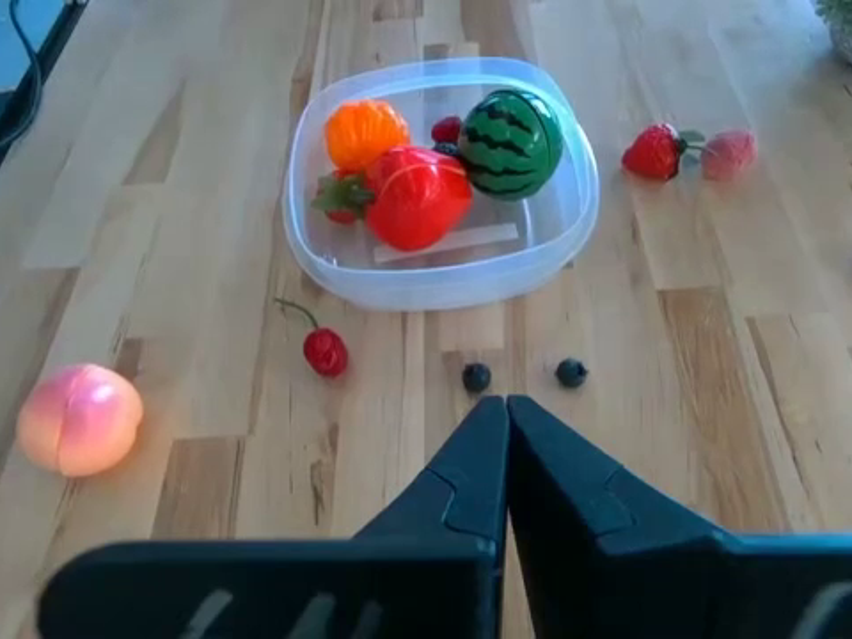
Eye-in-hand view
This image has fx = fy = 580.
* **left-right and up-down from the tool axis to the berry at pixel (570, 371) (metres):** right by 0.047 and down by 0.073
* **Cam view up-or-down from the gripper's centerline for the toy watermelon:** up
